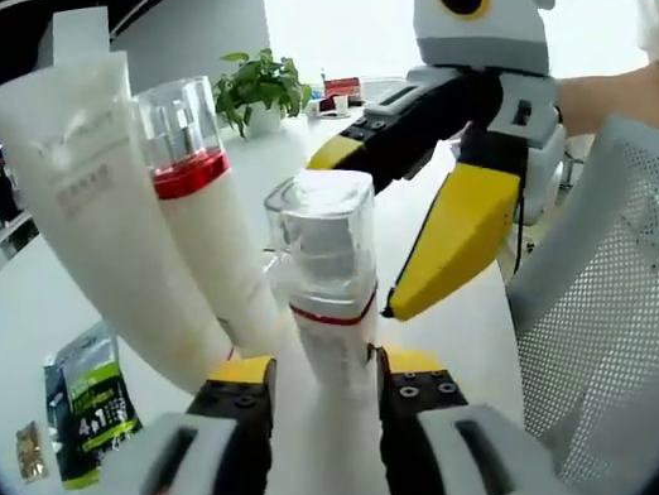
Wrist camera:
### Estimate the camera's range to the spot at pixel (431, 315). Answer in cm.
About 17.6 centimeters.

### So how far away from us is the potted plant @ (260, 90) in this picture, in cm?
About 73.3 centimeters.

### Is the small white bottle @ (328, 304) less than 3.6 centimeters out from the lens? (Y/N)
N.

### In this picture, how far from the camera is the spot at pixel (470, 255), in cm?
About 6.1 centimeters.

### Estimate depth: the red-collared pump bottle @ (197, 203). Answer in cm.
About 10.1 centimeters.

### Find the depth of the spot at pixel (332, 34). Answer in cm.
About 174.3 centimeters.

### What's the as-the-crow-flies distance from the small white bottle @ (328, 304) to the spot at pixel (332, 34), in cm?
About 246.9 centimeters.

